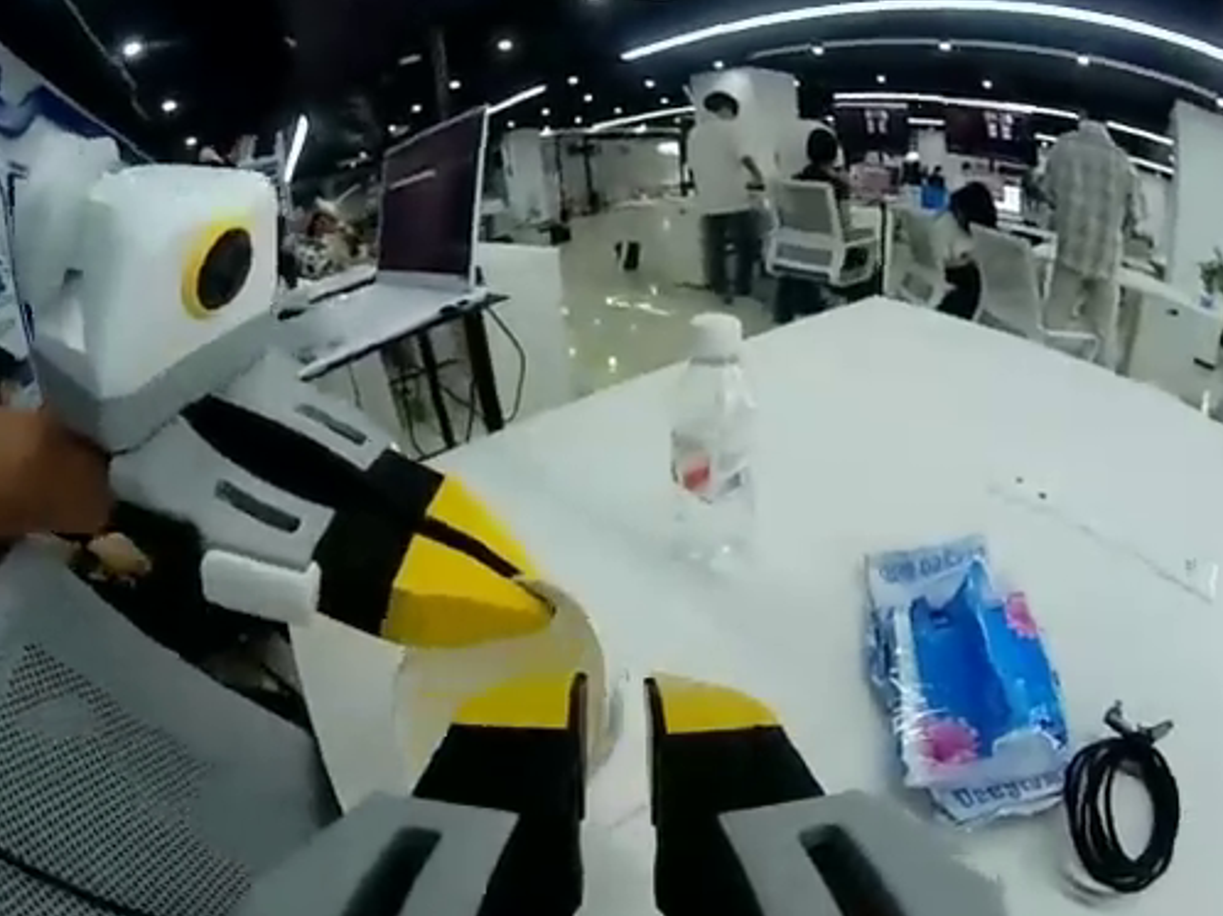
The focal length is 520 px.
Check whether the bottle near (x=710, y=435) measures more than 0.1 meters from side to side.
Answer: no
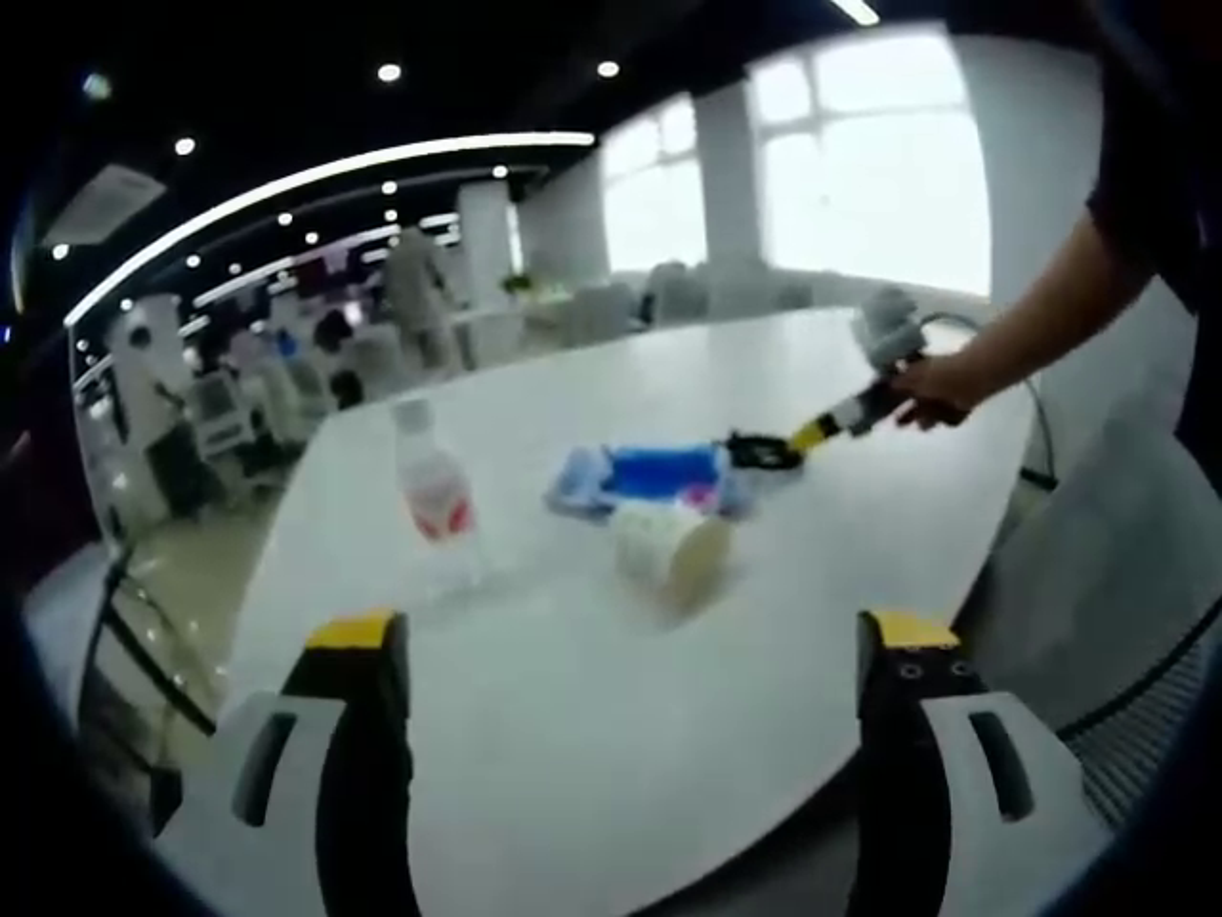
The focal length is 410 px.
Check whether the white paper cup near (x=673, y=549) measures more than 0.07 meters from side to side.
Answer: yes
